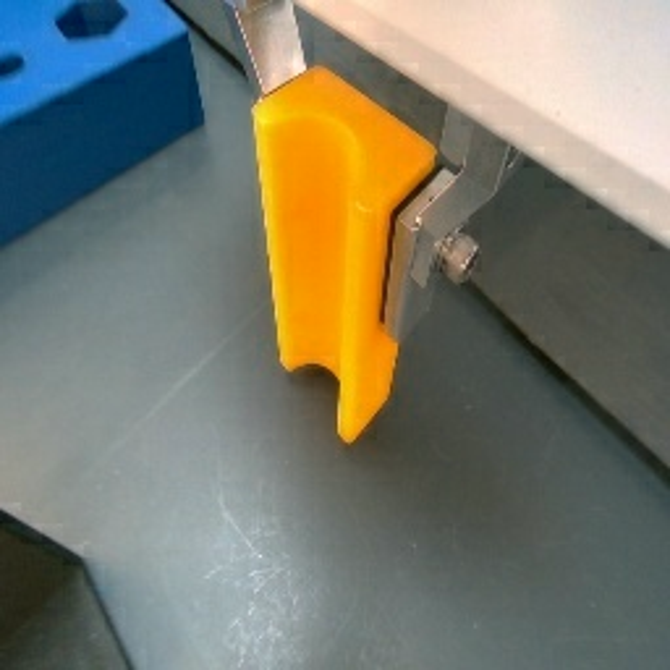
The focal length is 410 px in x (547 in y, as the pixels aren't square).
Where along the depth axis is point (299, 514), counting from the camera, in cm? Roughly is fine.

18cm

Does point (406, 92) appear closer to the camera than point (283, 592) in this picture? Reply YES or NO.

NO

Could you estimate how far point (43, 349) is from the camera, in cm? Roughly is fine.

21cm

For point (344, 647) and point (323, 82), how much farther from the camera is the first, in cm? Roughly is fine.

3cm

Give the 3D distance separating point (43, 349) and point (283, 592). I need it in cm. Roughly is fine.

16cm

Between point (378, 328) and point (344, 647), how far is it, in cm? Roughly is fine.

10cm

